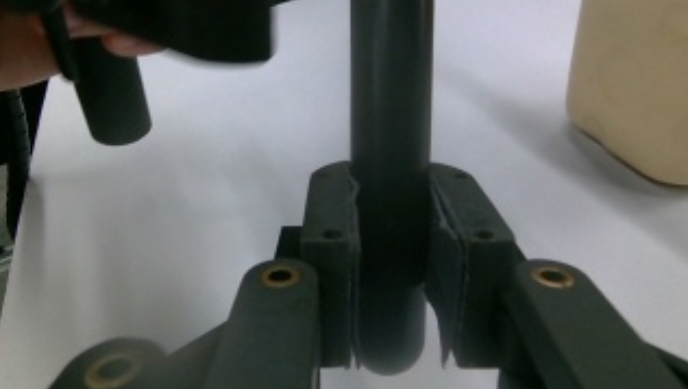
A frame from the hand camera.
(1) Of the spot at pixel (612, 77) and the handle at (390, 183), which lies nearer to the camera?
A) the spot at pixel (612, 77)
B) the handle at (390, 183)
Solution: B
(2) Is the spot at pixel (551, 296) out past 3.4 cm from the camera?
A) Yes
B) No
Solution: A
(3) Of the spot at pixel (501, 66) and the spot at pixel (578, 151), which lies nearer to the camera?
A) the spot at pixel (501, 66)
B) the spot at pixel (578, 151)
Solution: B
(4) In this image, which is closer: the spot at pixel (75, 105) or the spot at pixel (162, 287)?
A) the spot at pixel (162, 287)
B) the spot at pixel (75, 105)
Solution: A
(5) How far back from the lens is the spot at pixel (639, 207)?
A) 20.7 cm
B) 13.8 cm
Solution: A
